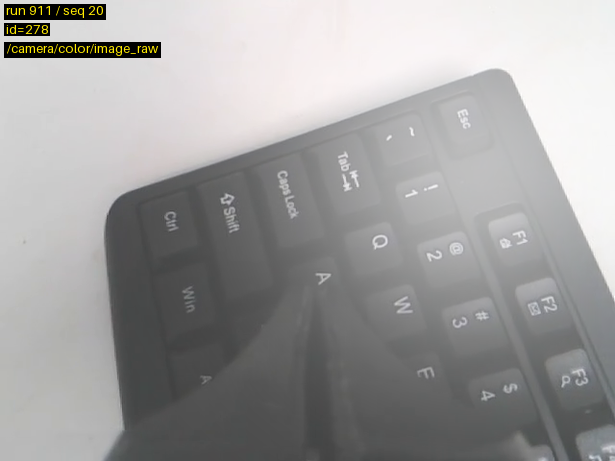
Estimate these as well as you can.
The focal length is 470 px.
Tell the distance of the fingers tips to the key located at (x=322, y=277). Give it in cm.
2.3

